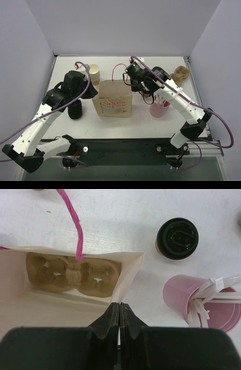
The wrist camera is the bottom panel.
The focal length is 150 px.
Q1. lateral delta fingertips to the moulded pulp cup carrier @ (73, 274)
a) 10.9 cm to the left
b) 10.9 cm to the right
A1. a

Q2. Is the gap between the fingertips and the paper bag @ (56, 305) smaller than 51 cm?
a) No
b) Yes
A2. b

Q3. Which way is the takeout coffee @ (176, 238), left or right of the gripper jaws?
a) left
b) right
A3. b

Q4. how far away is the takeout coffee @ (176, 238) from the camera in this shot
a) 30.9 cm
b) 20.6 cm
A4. a

